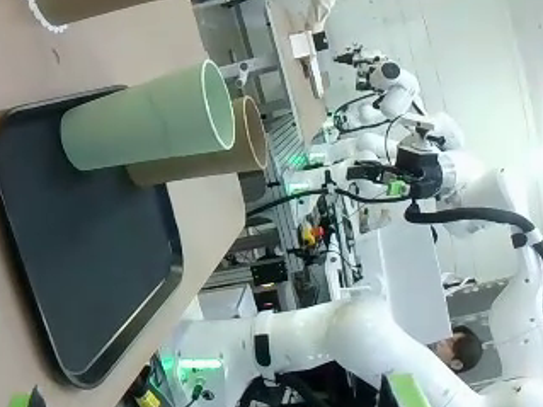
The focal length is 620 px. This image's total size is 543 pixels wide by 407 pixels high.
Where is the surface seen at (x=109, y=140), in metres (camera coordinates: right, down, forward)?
(-0.151, -0.059, 0.565)

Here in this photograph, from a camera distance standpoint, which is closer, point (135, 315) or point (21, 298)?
point (21, 298)

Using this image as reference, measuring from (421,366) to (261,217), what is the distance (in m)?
1.747

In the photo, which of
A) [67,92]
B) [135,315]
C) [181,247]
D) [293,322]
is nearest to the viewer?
[67,92]

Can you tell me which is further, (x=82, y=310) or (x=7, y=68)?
(x=82, y=310)

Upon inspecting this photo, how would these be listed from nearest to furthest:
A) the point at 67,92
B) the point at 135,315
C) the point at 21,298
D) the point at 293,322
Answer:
the point at 21,298, the point at 67,92, the point at 135,315, the point at 293,322

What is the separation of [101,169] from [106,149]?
8.7cm

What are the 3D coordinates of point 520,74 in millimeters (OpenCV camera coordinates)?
(2196, -1091, 5048)

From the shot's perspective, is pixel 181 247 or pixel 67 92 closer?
pixel 67 92

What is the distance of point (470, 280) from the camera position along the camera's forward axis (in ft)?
17.940

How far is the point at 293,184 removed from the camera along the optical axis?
2682 mm

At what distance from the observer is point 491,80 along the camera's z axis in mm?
5153

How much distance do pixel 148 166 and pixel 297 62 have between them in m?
2.005

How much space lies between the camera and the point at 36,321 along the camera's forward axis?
0.491m

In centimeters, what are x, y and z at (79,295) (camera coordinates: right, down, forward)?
(-18.0, 8.9, 56.2)

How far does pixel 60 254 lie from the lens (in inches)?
21.43

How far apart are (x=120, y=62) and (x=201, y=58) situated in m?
0.389

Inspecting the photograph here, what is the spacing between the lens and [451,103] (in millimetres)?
5300

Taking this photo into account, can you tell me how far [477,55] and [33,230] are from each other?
5.227 metres

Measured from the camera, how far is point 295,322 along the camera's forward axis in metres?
1.068

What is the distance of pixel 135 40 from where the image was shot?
822mm

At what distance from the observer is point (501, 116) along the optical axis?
5.187 meters

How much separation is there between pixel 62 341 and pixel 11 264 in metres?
0.091
